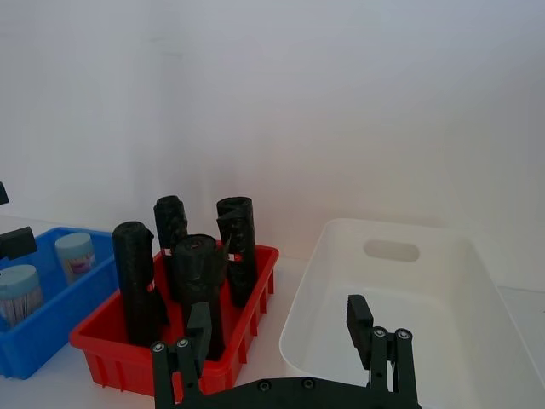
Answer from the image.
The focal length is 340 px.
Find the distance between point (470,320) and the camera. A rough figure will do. The depth is 39 cm.
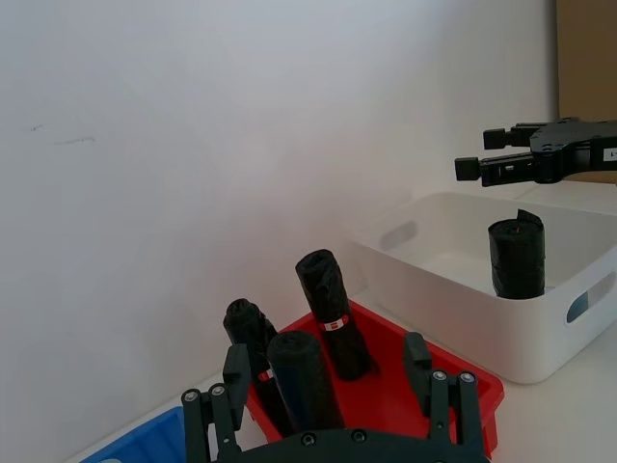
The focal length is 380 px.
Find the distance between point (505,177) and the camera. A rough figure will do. The depth is 30 cm.
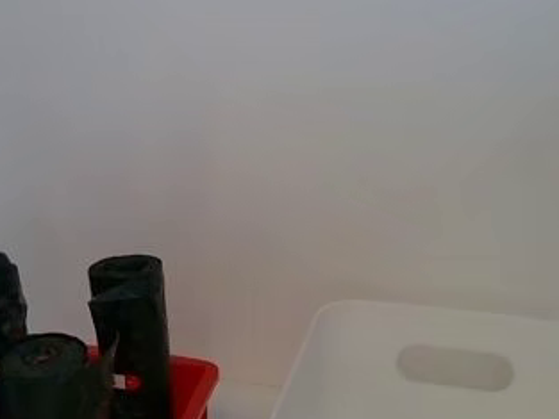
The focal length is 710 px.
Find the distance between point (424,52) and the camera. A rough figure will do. The depth is 51 cm.
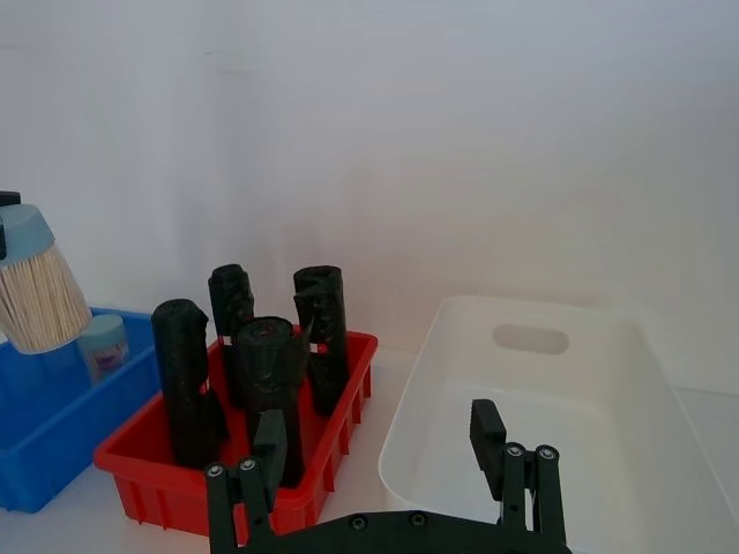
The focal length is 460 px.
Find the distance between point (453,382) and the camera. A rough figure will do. The depth is 54 cm.
